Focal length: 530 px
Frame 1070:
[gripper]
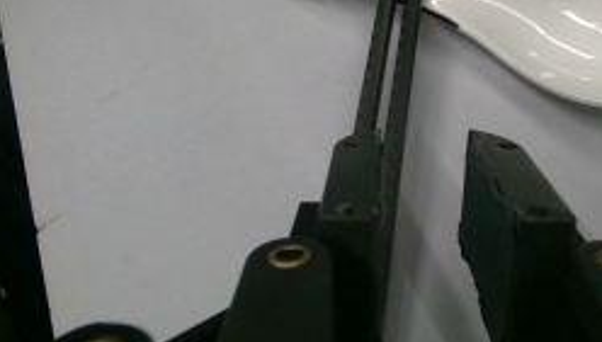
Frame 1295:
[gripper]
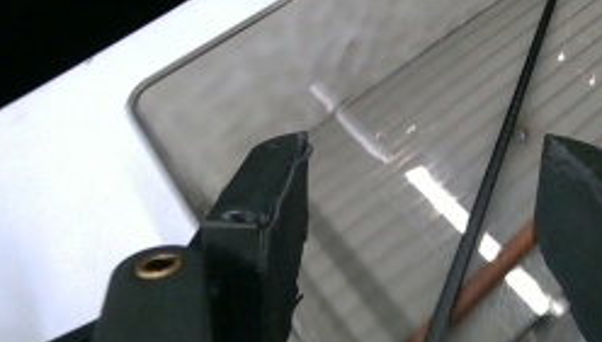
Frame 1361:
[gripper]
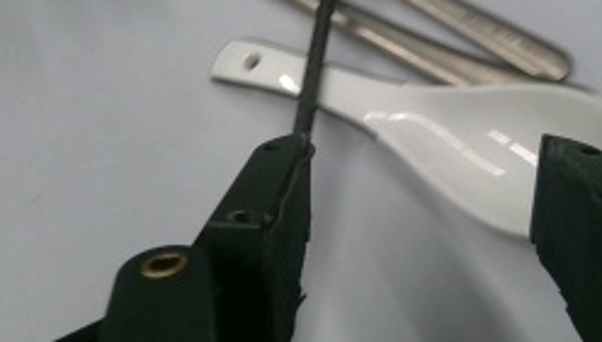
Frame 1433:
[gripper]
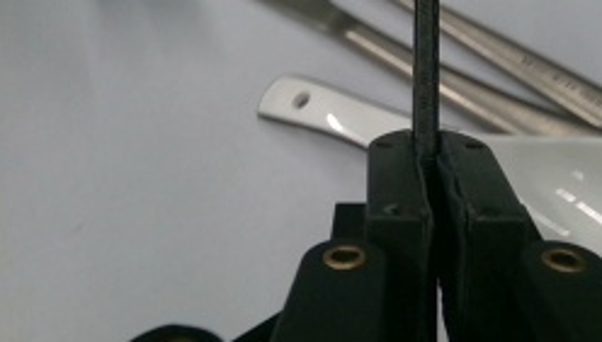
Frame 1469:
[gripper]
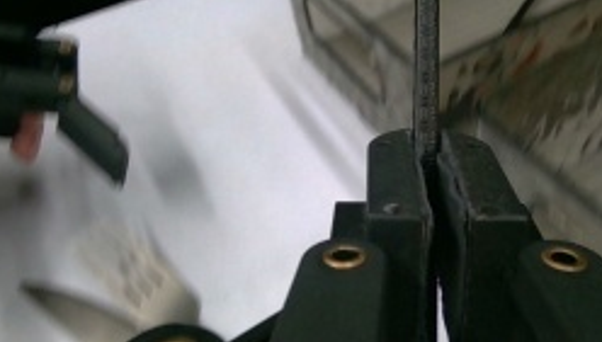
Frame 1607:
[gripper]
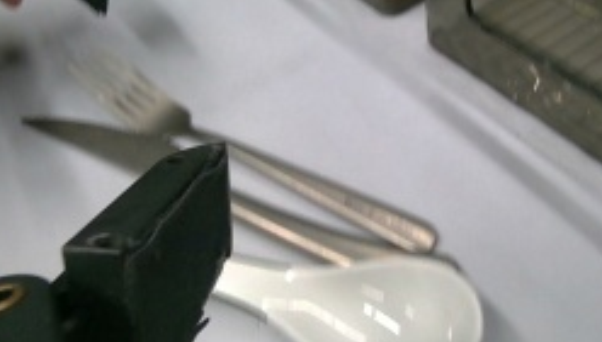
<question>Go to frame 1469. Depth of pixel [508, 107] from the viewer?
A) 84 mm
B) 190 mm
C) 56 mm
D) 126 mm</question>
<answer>B) 190 mm</answer>
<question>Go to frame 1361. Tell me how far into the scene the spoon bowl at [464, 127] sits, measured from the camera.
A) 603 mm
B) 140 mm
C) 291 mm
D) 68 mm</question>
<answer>B) 140 mm</answer>
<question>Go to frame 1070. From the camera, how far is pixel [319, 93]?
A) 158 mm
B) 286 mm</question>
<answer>A) 158 mm</answer>
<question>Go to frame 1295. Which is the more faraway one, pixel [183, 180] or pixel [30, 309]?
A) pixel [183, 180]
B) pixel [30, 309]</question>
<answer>B) pixel [30, 309]</answer>
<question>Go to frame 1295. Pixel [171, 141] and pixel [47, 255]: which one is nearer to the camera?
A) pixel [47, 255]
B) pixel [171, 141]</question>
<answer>B) pixel [171, 141]</answer>
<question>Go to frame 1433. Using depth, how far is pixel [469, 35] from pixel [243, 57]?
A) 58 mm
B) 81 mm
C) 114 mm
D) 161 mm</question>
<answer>B) 81 mm</answer>
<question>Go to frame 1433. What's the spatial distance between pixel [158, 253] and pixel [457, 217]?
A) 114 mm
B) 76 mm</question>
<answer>A) 114 mm</answer>
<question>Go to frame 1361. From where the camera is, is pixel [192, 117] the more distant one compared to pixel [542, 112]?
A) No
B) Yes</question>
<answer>B) Yes</answer>
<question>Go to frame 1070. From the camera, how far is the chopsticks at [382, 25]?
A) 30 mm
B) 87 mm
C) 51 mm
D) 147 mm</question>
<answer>D) 147 mm</answer>
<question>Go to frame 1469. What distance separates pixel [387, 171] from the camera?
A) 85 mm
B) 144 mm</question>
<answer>A) 85 mm</answer>
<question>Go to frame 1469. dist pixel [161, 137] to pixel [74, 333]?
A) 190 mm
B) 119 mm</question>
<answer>B) 119 mm</answer>
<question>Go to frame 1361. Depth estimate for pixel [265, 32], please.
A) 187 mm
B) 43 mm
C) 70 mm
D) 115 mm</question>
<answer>A) 187 mm</answer>
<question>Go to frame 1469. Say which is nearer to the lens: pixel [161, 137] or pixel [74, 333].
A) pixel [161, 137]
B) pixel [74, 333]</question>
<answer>B) pixel [74, 333]</answer>
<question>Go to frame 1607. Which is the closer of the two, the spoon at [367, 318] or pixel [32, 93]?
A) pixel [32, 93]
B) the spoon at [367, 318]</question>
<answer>B) the spoon at [367, 318]</answer>
